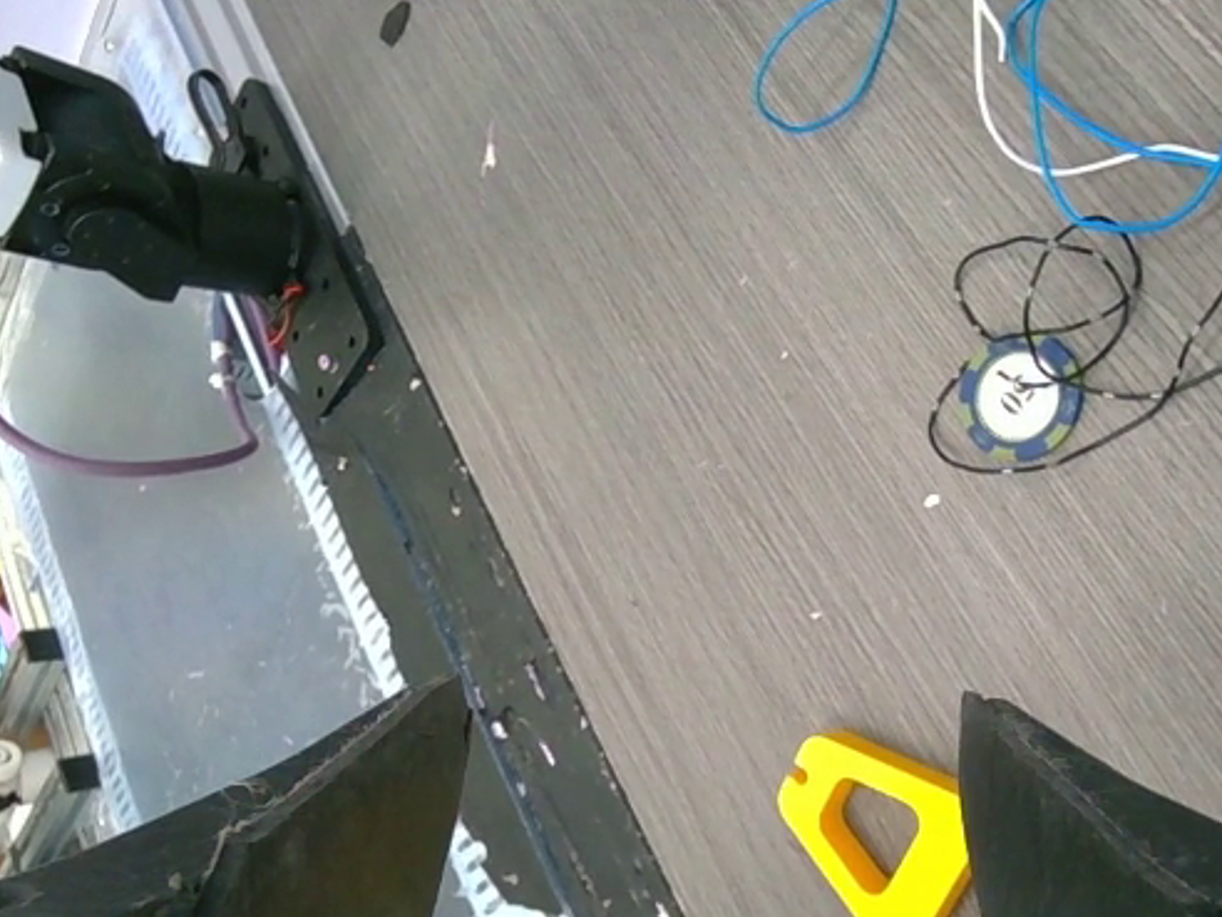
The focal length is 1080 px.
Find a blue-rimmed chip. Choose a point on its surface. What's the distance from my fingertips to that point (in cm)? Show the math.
Where the fingertips would meet: pixel (706, 714), depth ≈ 14.9 cm
Blue-rimmed chip: pixel (1019, 403), depth ≈ 33.2 cm
Forward = object depth - fingertip depth = 33.2 - 14.9 = 18.3 cm
Right of the fingertips ≈ 9.3 cm
Down from the fingertips ≈ -7.5 cm
Straight-line distance = sqrt(forward^2 + right^2 + down^2) = sqrt(18.3^2 + 9.3^2 + (-7.5)^2) = 21.9 cm
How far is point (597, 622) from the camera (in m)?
0.464
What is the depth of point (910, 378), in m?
0.360
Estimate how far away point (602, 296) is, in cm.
45.0
